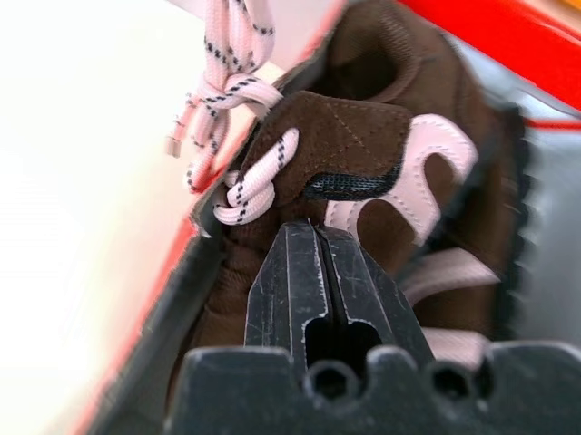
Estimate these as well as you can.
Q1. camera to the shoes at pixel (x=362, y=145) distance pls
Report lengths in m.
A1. 0.098 m

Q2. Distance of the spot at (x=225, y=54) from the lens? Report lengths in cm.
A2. 8.6 cm

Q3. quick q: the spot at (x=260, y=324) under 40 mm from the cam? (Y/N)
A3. N

